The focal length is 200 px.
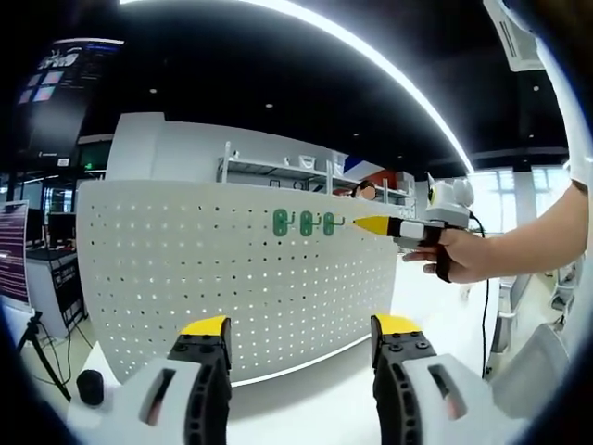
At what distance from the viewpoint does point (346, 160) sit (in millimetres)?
4006

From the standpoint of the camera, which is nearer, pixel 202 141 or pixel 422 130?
pixel 202 141

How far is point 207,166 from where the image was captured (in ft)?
8.134

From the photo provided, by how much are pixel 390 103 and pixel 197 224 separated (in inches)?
118.48

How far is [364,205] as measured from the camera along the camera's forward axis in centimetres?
42.9

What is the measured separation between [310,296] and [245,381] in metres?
0.224

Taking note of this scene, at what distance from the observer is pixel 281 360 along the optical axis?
326 mm

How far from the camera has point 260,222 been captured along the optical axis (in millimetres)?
302

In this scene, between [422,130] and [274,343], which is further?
[422,130]

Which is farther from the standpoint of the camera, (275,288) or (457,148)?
(457,148)

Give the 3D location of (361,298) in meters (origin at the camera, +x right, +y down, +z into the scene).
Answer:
(0.152, 0.176, 0.437)

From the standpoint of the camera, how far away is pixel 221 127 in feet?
8.406

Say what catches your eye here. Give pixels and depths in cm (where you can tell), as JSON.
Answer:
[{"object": "whole white pegboard", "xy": [241, 279], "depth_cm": 28.7}, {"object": "white table", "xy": [315, 408]}]

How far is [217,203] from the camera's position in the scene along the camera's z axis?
26.6cm

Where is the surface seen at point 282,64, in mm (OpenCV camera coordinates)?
(-187, -1766, 1595)

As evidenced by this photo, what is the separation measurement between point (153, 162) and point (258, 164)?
147.8cm

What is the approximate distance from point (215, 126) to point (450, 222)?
3117 mm

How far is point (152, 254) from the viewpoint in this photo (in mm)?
216
